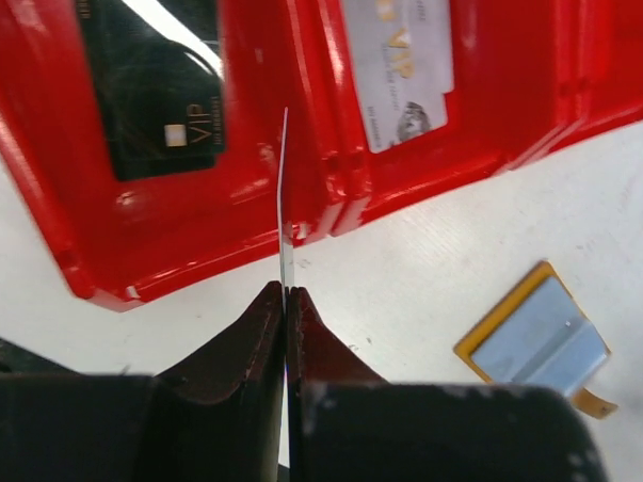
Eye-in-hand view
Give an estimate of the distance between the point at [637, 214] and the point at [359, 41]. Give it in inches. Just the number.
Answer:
11.7
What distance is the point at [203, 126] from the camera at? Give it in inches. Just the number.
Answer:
9.4
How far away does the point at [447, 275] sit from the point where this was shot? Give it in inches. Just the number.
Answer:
13.7
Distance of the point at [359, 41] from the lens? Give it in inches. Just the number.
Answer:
9.9
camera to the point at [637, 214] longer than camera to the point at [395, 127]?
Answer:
Yes
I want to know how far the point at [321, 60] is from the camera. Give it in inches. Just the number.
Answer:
7.1
